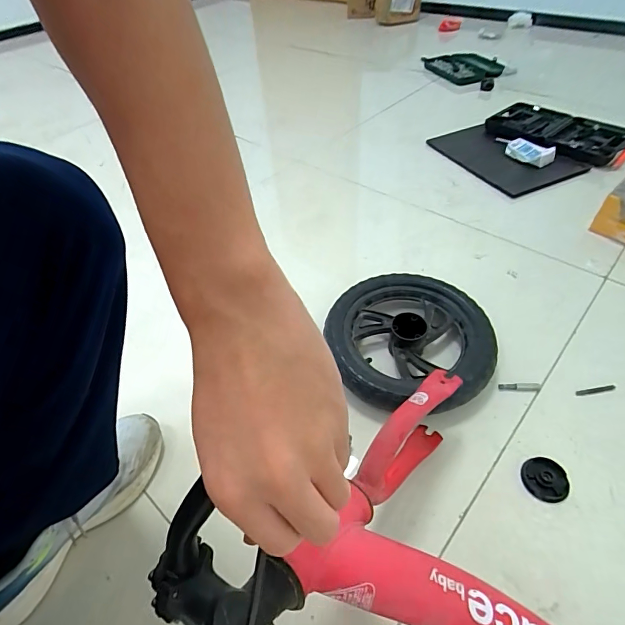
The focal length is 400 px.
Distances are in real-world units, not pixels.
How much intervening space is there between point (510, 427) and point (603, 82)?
1.188 metres

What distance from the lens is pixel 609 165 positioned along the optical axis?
0.988 m

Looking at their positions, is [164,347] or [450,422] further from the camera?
[164,347]

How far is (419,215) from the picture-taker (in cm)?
96.1

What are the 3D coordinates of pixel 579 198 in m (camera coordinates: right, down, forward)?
(0.612, -0.262, 0.925)

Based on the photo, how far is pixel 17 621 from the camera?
0.446 meters

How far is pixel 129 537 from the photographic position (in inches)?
19.95

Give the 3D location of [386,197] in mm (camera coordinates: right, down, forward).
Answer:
(187, -291, 1024)

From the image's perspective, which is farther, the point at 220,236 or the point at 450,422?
the point at 450,422

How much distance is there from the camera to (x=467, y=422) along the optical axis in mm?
586

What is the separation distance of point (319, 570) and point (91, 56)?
0.369 meters

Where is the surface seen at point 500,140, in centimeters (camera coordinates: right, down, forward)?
(50.4, -46.1, 108.5)

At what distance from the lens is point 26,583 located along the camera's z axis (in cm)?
44.2

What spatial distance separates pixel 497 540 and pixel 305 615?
0.792ft

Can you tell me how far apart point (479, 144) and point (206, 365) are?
117.6 cm

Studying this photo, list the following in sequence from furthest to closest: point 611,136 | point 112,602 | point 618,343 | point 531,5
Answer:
point 531,5 > point 611,136 > point 618,343 > point 112,602

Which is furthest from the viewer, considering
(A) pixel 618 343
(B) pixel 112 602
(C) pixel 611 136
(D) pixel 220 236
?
(C) pixel 611 136

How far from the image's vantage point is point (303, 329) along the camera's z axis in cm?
19.0

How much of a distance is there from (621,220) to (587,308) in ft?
0.730

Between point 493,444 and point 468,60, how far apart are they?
1.477 m

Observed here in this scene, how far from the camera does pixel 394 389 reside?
578 millimetres

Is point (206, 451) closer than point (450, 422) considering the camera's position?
Yes

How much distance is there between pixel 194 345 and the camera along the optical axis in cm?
19.0
